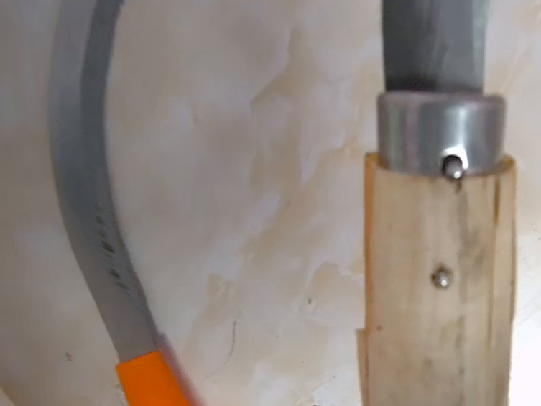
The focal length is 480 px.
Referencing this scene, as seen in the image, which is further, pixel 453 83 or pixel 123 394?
pixel 123 394

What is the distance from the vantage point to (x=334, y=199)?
0.161 meters

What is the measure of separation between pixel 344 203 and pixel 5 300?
114 mm

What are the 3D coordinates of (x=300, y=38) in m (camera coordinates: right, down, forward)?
(0.011, -0.048, 0.161)

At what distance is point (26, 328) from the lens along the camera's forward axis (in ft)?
0.617

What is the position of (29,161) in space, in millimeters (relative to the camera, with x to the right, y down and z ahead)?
(-70, -11, 184)

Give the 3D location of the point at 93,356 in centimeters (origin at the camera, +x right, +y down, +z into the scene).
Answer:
(-5.5, 4.9, 18.4)

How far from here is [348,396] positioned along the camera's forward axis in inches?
6.43

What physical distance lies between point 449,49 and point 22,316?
0.564 ft

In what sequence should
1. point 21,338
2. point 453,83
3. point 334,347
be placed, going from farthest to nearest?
point 21,338
point 334,347
point 453,83

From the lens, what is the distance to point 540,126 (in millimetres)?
142

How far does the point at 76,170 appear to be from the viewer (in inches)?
7.08

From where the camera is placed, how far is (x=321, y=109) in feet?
0.525

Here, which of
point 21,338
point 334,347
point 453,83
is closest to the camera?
point 453,83

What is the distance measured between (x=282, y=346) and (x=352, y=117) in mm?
76

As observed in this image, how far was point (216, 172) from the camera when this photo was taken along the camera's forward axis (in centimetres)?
17.0

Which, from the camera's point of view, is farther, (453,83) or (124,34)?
(124,34)

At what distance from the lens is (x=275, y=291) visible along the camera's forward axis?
167 millimetres

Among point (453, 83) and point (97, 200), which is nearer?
point (453, 83)

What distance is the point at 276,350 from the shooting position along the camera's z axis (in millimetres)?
168

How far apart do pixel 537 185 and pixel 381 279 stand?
0.112 metres

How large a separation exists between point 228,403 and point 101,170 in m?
0.082
